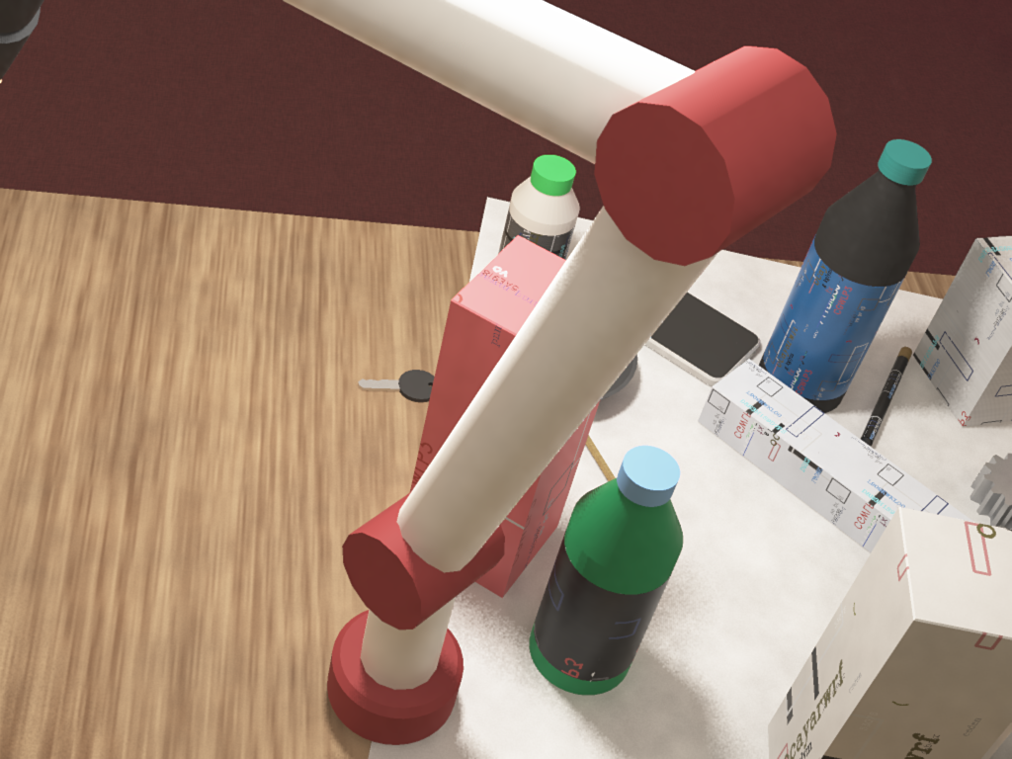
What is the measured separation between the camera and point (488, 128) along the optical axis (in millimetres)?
2620

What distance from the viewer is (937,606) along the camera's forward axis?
636 mm

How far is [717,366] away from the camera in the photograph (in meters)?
1.015

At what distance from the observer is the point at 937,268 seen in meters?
2.575

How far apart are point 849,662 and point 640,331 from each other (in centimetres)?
27.3

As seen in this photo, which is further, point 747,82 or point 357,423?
point 357,423

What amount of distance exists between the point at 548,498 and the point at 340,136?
180.0 centimetres

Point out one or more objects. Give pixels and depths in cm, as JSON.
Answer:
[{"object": "pen", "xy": [885, 395], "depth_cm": 102.5}, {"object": "box", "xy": [813, 455], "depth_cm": 92.9}]

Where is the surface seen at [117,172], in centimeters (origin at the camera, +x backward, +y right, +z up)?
(-233.8, -64.4, 34.3)

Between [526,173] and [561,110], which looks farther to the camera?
[526,173]

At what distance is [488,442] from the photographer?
0.585m

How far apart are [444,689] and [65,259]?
43.3 cm

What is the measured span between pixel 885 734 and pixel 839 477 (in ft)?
0.829

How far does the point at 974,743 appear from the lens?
69.1 centimetres

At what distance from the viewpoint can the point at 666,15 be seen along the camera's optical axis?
3.037 metres

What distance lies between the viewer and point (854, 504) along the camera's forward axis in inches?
36.11

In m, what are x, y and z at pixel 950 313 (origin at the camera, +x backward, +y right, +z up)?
(-1.030, 0.324, 0.048)

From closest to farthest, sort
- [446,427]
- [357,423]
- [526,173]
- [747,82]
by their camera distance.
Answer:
[747,82] → [446,427] → [357,423] → [526,173]
